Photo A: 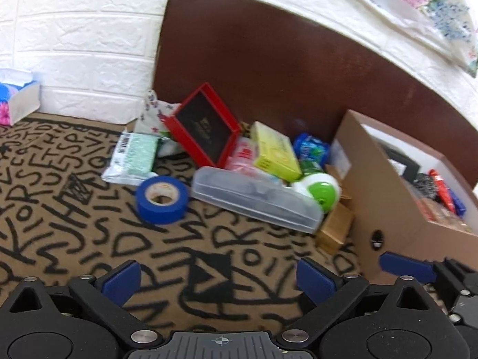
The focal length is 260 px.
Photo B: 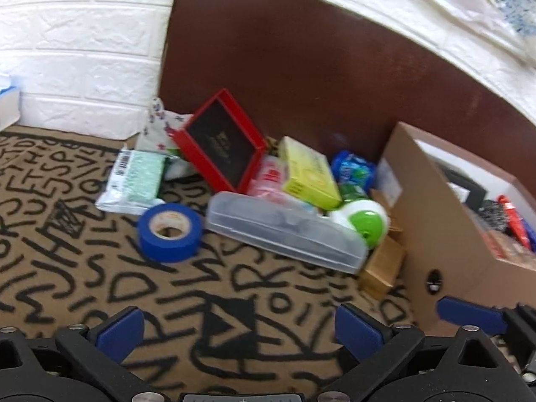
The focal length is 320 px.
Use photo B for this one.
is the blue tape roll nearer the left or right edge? left
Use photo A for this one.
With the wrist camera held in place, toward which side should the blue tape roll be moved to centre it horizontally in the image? right
